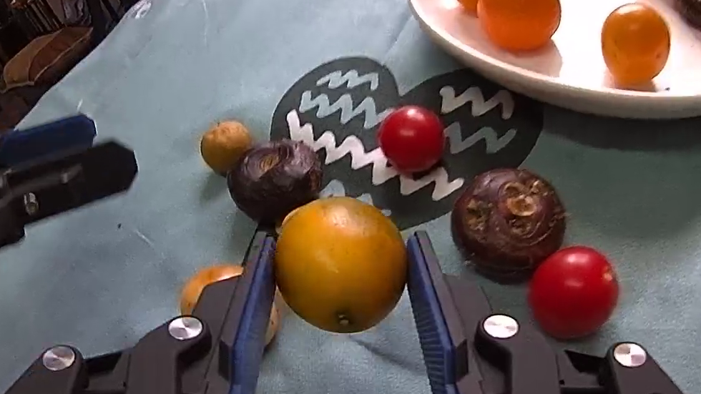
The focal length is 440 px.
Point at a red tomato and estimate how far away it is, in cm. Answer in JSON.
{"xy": [410, 138], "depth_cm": 18.8}
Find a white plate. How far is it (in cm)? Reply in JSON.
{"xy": [587, 96], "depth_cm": 15.1}
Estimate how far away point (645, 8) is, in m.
0.16
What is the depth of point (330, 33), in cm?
30.0
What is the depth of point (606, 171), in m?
0.16
